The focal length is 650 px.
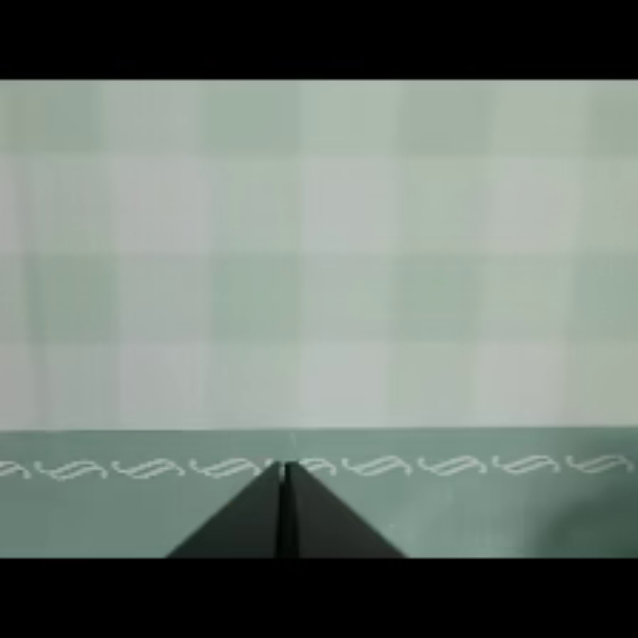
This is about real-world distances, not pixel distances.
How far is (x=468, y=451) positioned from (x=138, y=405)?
16.2 centimetres

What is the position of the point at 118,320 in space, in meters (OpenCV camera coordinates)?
(-0.073, -0.016, 0.299)

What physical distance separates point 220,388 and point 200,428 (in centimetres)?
2.2

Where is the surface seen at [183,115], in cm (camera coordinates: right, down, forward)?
(-4.0, -10.2, 27.8)

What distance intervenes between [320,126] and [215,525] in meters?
0.195

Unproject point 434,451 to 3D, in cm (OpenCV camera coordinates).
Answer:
(7.7, 4.8, 32.0)

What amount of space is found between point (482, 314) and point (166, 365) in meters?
0.149

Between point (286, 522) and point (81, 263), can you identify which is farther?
point (81, 263)

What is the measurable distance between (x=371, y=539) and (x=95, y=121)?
0.720 ft

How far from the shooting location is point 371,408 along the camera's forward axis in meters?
0.314

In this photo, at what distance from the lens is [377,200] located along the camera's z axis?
29.0 centimetres

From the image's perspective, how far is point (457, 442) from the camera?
31.9 centimetres

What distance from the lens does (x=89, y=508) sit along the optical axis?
320 millimetres

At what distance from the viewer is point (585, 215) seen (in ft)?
0.965

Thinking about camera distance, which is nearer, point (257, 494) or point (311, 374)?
point (257, 494)

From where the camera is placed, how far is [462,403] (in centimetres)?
31.4

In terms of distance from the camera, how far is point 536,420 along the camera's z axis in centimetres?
31.8

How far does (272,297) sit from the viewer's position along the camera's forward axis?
299mm

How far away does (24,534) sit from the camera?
322 millimetres

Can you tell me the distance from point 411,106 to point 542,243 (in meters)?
0.086

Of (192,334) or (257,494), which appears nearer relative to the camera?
(257,494)
